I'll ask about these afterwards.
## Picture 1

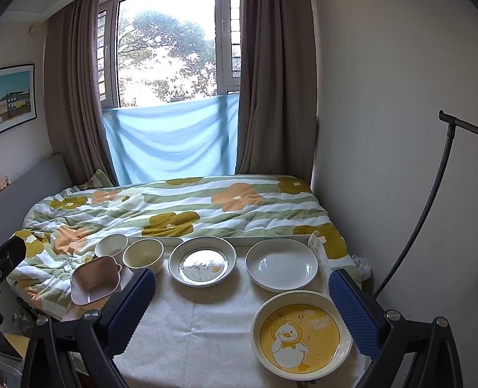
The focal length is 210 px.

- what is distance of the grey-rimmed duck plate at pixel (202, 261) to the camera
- 0.502m
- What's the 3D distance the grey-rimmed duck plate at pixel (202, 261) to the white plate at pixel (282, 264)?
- 0.202m
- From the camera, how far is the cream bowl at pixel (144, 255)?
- 0.496m
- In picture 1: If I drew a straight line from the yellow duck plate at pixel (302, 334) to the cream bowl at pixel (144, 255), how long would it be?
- 0.433m
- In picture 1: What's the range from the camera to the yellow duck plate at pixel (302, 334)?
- 0.302m
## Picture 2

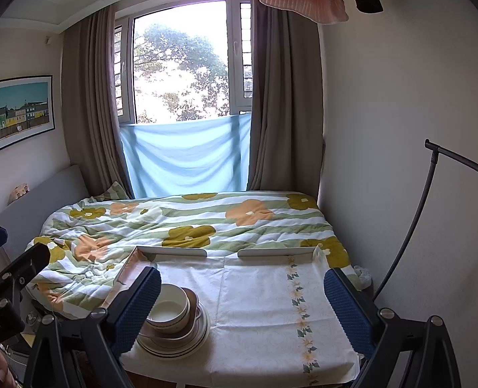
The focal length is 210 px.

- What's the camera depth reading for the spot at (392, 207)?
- 0.660m
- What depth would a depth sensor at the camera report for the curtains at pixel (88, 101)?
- 1.290m
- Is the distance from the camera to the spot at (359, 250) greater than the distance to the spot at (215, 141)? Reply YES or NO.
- NO
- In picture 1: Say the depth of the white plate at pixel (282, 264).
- 0.482m
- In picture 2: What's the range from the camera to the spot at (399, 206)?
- 0.617m
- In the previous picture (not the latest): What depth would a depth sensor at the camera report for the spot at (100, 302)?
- 0.318m
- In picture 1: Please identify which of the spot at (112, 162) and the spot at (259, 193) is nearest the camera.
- the spot at (259, 193)
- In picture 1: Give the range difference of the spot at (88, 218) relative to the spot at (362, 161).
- 0.155m
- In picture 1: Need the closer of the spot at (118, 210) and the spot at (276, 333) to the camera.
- the spot at (276, 333)
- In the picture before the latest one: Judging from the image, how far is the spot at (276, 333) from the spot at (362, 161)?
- 0.809m
